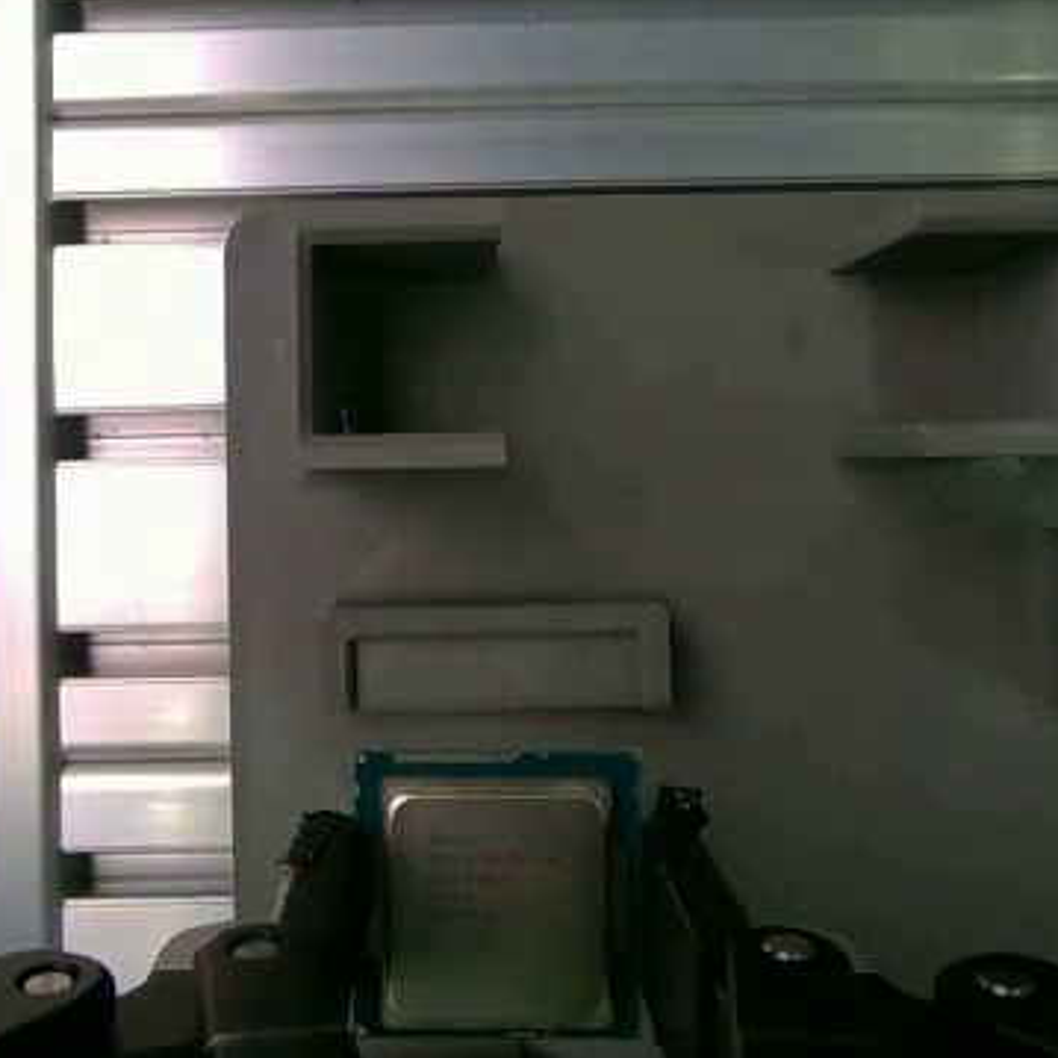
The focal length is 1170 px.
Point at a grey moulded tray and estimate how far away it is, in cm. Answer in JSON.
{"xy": [1003, 299], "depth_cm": 19.7}
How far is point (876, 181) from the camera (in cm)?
21.6
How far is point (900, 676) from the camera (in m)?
0.206
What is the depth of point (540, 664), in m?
0.197
